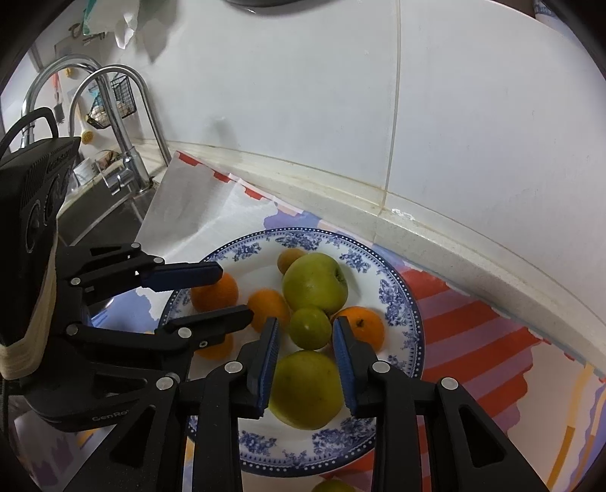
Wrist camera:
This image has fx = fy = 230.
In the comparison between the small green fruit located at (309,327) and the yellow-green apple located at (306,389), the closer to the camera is the yellow-green apple.
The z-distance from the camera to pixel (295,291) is 162 millimetres.
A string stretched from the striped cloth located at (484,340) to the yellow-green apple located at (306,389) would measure 161 millimetres.
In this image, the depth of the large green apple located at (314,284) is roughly 157 millimetres.
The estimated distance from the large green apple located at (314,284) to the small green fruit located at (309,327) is 30 millimetres.
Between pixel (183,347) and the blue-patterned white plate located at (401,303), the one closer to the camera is pixel (183,347).
